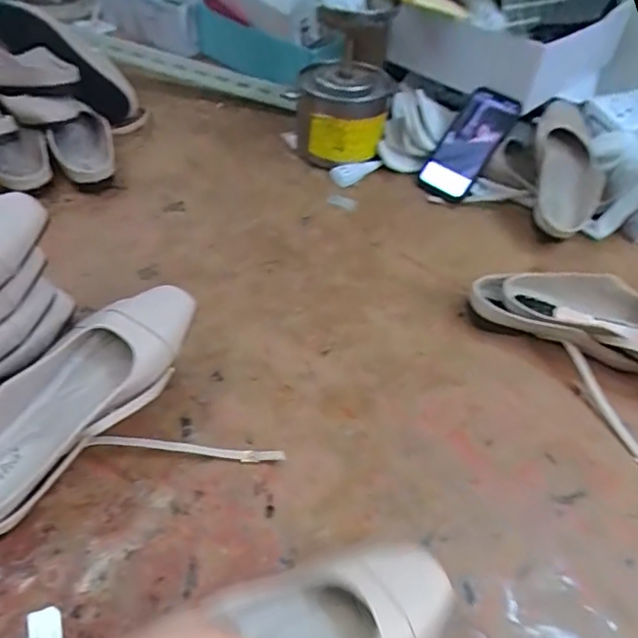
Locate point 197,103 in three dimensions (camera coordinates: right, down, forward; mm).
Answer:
(-210, -372, 928)

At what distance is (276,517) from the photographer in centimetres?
44.8

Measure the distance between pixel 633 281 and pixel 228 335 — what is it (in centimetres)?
52.2

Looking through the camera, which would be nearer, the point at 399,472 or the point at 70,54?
the point at 399,472

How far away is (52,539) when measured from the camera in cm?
42.9

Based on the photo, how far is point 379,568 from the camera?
0.383 m

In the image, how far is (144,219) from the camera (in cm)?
72.2

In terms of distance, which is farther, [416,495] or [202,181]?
[202,181]

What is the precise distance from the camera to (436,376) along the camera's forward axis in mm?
556

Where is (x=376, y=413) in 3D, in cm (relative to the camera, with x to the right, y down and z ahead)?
(5.6, 9.2, 52.4)

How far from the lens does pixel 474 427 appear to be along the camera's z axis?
518mm

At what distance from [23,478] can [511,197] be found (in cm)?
69.5

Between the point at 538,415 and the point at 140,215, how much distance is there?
0.552 meters

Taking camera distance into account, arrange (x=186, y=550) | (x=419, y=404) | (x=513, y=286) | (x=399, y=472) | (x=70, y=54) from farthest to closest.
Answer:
1. (x=70, y=54)
2. (x=513, y=286)
3. (x=419, y=404)
4. (x=399, y=472)
5. (x=186, y=550)

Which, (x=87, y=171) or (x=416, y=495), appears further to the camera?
(x=87, y=171)

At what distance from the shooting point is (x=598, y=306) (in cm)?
59.8

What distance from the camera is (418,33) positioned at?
752 mm

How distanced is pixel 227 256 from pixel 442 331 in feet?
0.900

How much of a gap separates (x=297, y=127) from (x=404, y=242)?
0.892 ft

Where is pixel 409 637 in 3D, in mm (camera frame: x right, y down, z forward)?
(59, 207, 350)

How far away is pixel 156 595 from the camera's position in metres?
0.406

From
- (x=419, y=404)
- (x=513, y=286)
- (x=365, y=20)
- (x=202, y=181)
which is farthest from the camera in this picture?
(x=202, y=181)

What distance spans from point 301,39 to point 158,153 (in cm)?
31.1
